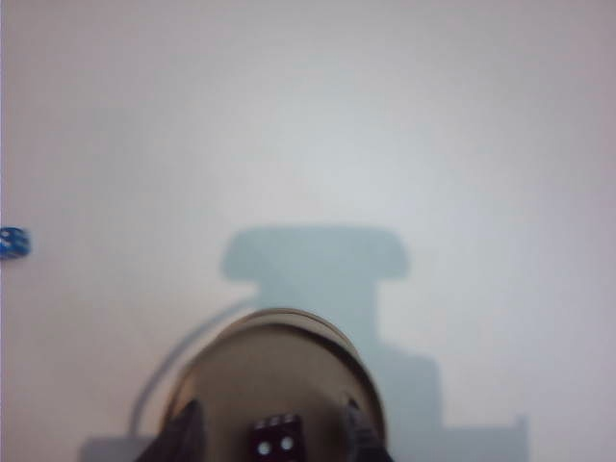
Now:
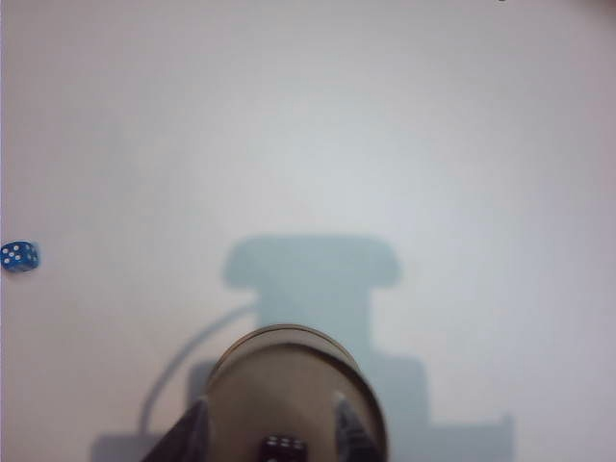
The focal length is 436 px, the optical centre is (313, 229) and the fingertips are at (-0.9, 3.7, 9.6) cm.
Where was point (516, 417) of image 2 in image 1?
[529, 418]
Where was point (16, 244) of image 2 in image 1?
[6, 230]
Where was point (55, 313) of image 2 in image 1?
[47, 304]
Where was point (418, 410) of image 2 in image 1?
[428, 410]
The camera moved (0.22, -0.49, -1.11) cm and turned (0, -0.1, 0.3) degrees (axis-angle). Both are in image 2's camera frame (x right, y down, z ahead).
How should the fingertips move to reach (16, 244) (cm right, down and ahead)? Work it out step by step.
Match in image 1: (6, 230)
Lens distortion: small, but there's too little parallax to triangulate reliably
Depth by eye ≈ 20.4 cm
Right of the camera = (x − centre x) × depth ÷ focal length = (16 − 313) × 20.4 ÷ 436 = -13.9 cm
Down from the camera = (y − centre y) × depth ÷ focal length = (244 − 229) × 20.4 ÷ 436 = 0.7 cm
Offset = (right, down, depth) − fingertips = (-13.9, 0.7, 20.4) − (-0.9, 3.7, 9.6) = (-13.0, -3.0, 10.8) cm
Would closing now pinch that exact spot? no
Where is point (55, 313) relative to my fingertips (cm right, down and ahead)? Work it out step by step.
Match in image 1: (47, 304)
Lens distortion: small
Corrected for the turn = (47, 304) rotated by (0, 0.1, -0.3) degrees = (48, 305)
Parallax in y = 305 − 313 = -8 px, too small to triangulate
Depth by eye ≈ 20.7 cm
Right of the camera ≈ -12.1 cm
Down from the camera ≈ 3.9 cm
Offset = (right, down, depth) − fingertips = (-12.1, 3.9, 20.7) − (-0.9, 3.7, 9.6) = (-11.2, 0.2, 11.1) cm
Would closing now pinch that exact spot? no
